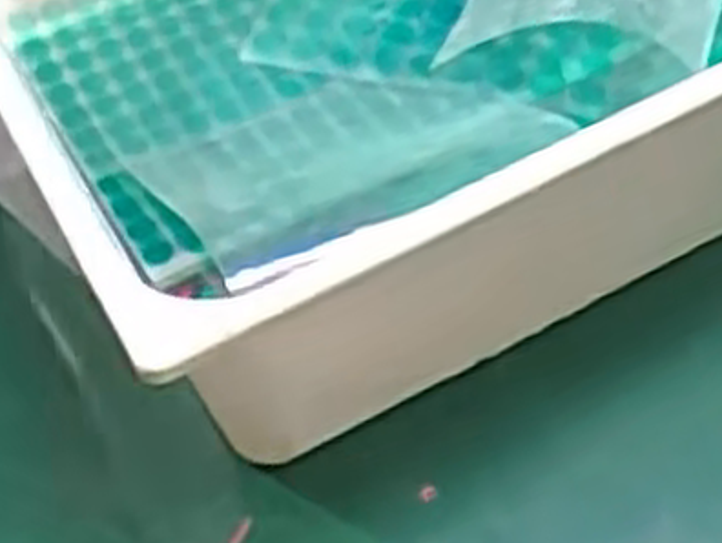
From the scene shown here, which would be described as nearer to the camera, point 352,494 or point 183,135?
point 352,494

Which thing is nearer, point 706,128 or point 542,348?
point 706,128

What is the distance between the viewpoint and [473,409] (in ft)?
1.61

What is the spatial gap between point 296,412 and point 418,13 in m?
0.20

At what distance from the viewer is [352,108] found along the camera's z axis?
0.55 meters

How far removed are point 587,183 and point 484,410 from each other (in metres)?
0.11

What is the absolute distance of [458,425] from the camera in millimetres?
486

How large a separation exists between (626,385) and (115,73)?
232 millimetres

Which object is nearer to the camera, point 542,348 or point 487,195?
point 487,195

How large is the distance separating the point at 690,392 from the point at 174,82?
0.755 feet

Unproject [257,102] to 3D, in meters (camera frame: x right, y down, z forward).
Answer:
(-0.039, -0.064, 0.546)

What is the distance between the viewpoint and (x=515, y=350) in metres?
0.50

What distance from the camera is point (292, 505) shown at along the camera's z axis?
47.4 cm

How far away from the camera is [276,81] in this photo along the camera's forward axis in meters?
0.56

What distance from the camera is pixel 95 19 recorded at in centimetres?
57.4

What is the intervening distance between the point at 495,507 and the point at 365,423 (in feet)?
0.18

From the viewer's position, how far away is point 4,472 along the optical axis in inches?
19.71

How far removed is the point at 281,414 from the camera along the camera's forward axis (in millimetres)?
451

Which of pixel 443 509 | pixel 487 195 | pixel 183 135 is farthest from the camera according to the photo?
pixel 183 135

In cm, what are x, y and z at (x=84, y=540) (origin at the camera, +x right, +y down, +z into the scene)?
(-9.0, 8.7, 47.7)

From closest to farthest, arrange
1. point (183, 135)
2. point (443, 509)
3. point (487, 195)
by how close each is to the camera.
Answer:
point (487, 195) → point (443, 509) → point (183, 135)

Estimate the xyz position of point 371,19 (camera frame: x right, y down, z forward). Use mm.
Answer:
(4, -101, 572)
